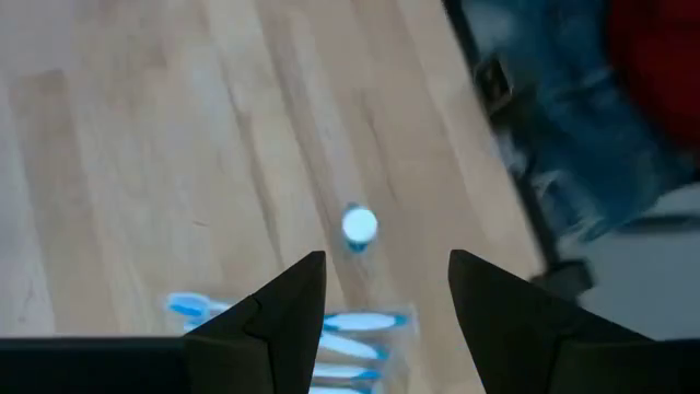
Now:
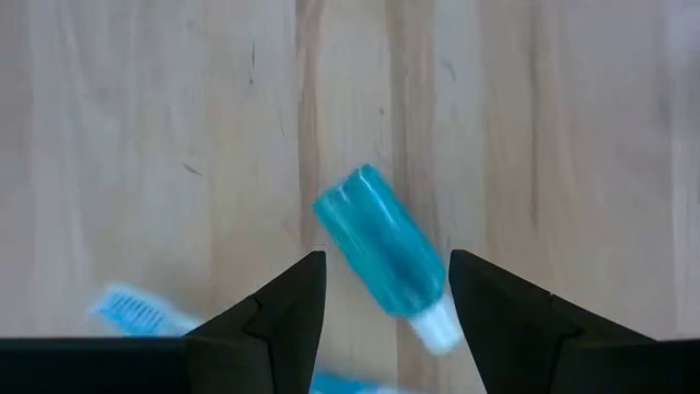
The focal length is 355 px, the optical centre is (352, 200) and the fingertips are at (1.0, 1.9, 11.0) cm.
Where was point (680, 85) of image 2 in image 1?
[447, 111]
